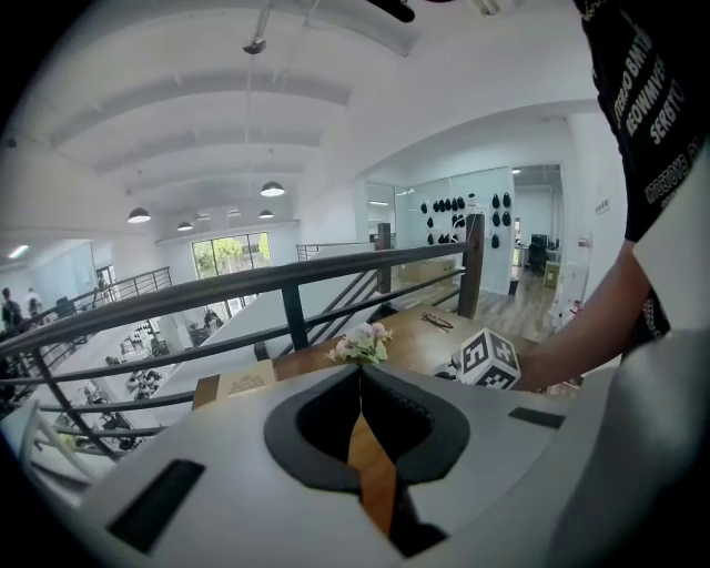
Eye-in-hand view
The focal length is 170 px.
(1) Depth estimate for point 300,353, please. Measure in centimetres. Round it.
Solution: 54
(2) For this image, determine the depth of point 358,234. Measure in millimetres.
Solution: 3484
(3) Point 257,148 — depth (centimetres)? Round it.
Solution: 302
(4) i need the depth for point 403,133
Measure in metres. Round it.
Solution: 1.67
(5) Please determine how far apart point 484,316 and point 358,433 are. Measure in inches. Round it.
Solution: 97
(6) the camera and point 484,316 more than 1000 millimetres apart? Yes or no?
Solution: yes
